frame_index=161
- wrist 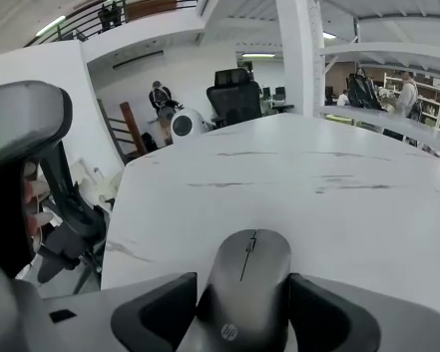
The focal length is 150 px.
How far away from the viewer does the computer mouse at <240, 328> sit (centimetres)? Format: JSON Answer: {"estimate_cm": 5.4}
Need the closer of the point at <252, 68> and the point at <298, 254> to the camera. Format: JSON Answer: {"estimate": "point at <298, 254>"}
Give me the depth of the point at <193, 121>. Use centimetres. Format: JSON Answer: {"estimate_cm": 126.7}
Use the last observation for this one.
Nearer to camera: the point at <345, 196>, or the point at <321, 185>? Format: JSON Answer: {"estimate": "point at <345, 196>"}
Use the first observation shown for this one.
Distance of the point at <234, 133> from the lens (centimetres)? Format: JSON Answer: {"estimate_cm": 45.9}
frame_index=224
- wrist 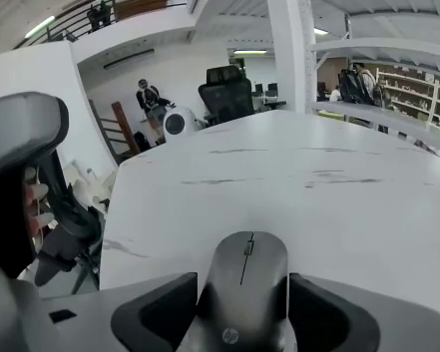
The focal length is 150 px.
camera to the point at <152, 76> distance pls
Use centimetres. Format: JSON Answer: {"estimate_cm": 329.9}
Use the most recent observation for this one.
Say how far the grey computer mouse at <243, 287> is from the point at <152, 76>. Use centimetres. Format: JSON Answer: {"estimate_cm": 439.1}
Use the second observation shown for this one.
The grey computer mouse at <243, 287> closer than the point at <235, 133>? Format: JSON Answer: {"estimate": true}
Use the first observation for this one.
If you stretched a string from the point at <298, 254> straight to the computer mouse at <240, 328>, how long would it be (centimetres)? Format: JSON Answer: {"estimate_cm": 7.5}
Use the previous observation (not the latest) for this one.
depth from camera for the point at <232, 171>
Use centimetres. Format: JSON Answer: {"estimate_cm": 24.9}
